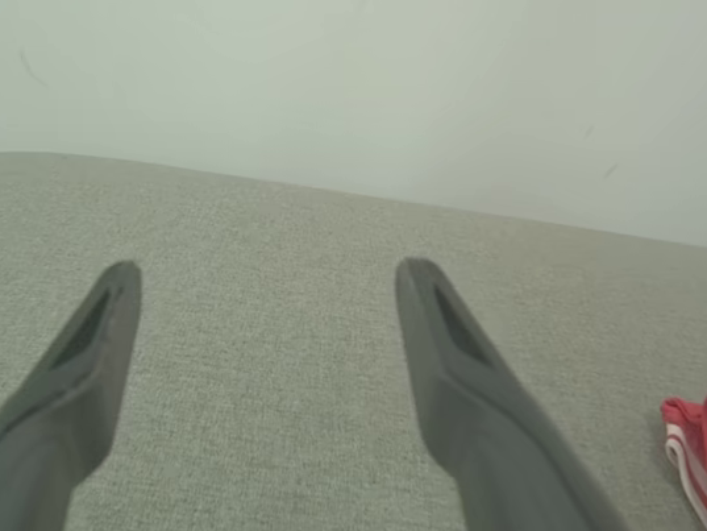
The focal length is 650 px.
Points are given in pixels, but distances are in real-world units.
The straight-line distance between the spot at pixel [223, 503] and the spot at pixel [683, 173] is 61 cm.
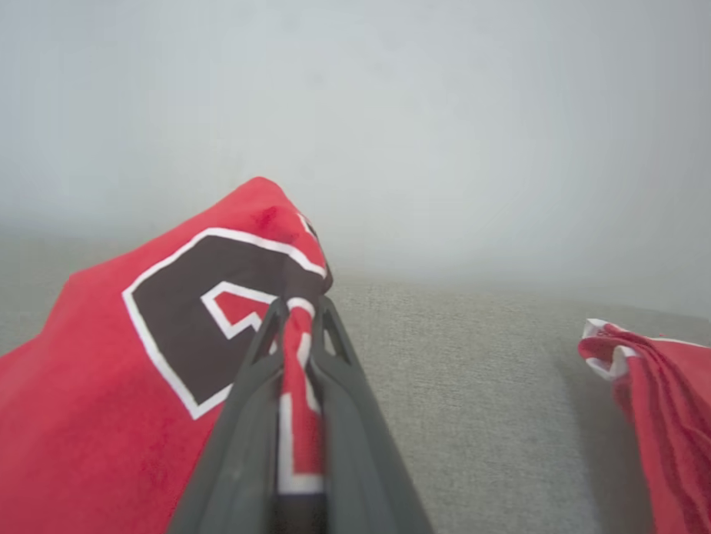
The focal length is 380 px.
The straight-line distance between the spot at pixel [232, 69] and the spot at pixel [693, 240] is 49 cm.
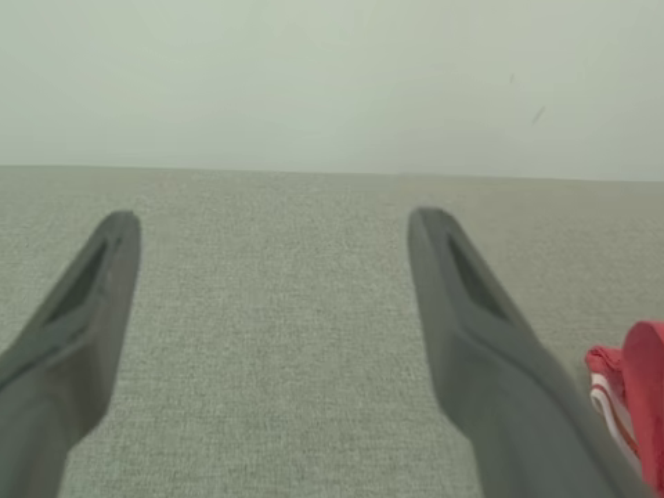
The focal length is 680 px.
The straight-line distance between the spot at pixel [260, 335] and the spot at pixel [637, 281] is 21 cm.
